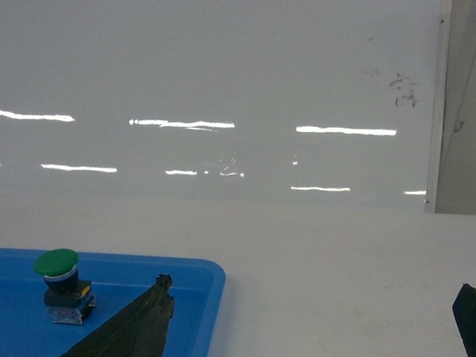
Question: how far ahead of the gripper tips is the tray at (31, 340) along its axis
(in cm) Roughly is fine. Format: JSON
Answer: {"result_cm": 16}

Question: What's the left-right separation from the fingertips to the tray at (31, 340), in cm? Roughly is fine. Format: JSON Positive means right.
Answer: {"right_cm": -26}

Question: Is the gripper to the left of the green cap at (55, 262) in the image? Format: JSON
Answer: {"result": false}

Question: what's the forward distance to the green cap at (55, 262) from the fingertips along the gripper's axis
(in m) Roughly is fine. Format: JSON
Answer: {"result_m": 0.19}

